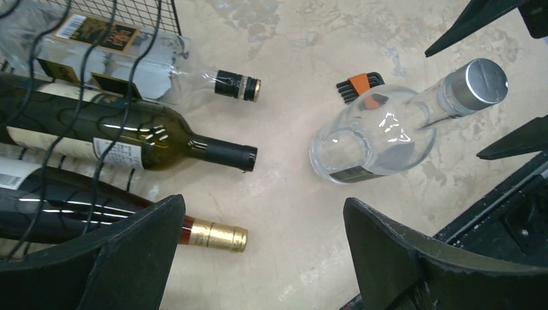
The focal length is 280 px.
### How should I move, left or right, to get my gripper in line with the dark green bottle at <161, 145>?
Going by the photo, left.

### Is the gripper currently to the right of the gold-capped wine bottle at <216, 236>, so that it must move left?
Yes.

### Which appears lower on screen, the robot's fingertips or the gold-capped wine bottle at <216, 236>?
In the image, the gold-capped wine bottle at <216, 236> appears lower than the robot's fingertips.

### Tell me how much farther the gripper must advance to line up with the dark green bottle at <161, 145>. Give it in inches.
Still 4.7 in.

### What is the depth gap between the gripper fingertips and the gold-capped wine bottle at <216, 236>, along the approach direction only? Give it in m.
Close to 0.058 m.

